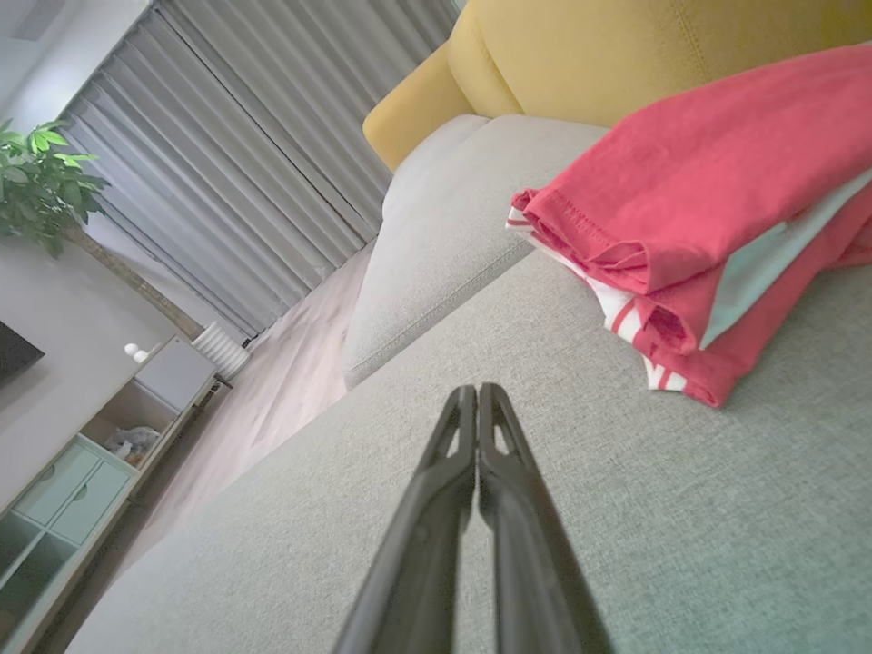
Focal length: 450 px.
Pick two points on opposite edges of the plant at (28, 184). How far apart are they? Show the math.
True span ≈ 68.4 cm
Edge pixels: (20, 237), (38, 125)
Span in pixels = √((38 − 20)² + (237 − 125)²) = 113 px
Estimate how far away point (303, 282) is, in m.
3.798
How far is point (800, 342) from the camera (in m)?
0.172
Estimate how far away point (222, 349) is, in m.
3.201
